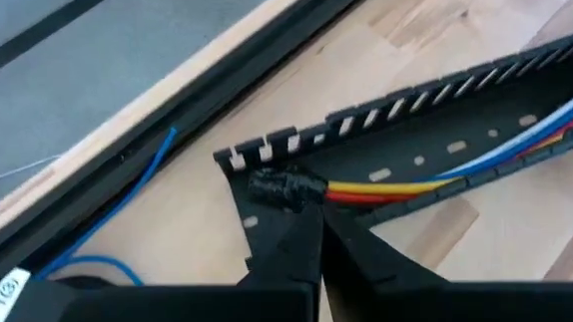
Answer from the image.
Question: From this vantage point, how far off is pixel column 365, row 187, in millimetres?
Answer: 150mm

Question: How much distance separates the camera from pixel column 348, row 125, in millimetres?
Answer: 163mm

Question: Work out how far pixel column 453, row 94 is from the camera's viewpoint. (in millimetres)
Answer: 171mm

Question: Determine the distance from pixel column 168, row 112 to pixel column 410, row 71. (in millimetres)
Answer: 139mm

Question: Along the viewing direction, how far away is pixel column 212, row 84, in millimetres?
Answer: 168mm

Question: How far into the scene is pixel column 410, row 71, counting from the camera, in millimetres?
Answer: 191mm

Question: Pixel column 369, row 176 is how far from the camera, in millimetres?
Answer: 166mm

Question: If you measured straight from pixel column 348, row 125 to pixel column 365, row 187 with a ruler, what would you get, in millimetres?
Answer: 34mm

